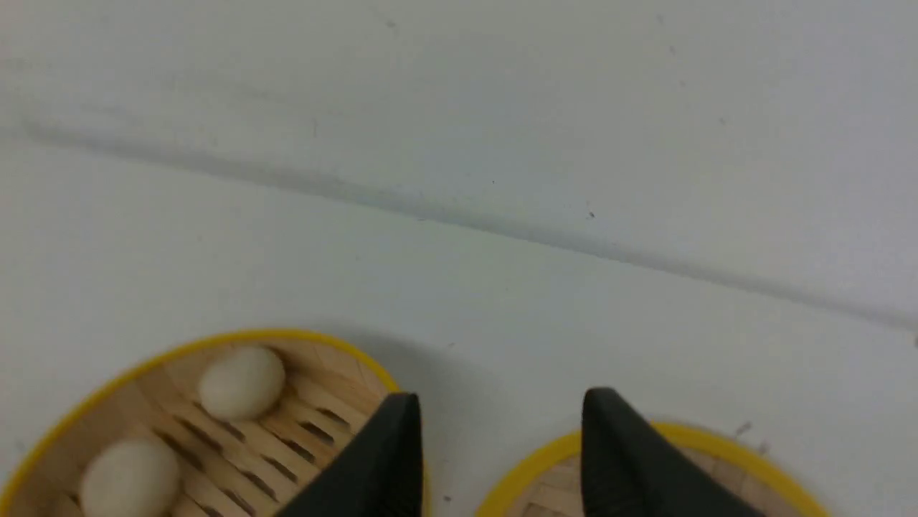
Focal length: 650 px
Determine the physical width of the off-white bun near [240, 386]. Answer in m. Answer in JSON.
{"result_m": 0.05}
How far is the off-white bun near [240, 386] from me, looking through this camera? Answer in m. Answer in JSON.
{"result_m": 0.40}
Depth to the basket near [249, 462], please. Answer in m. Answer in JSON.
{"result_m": 0.39}
